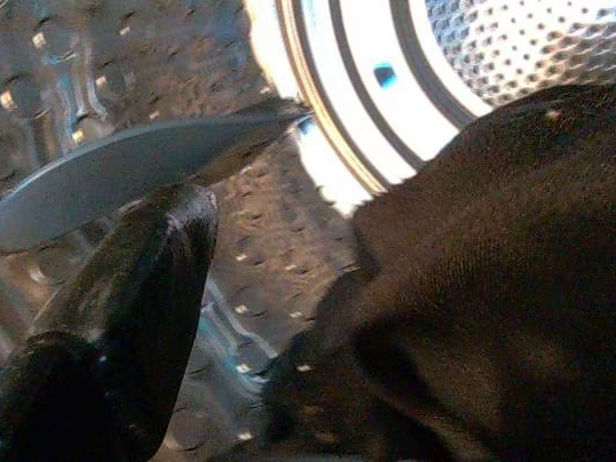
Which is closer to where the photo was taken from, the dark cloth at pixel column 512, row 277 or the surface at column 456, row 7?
dark cloth at pixel column 512, row 277

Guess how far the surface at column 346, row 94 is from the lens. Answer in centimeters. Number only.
47

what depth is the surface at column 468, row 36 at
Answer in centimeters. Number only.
43

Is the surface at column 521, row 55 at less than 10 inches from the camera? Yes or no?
No.

